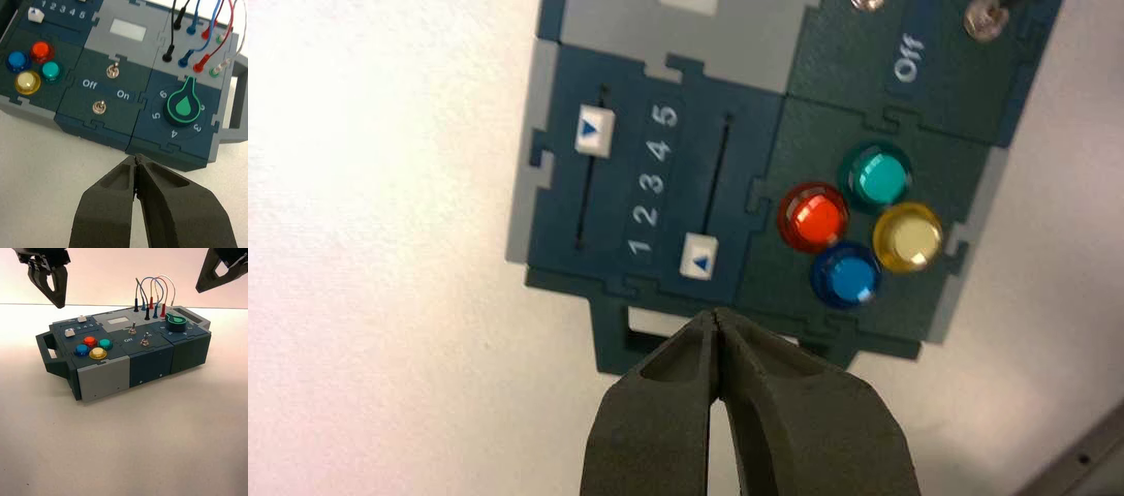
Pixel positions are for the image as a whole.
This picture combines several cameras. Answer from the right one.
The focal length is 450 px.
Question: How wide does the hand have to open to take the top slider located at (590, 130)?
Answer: Roughly 1.4 cm.

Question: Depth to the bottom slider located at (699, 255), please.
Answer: Roughly 19.5 cm.

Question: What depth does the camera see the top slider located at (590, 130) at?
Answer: Roughly 18.1 cm.

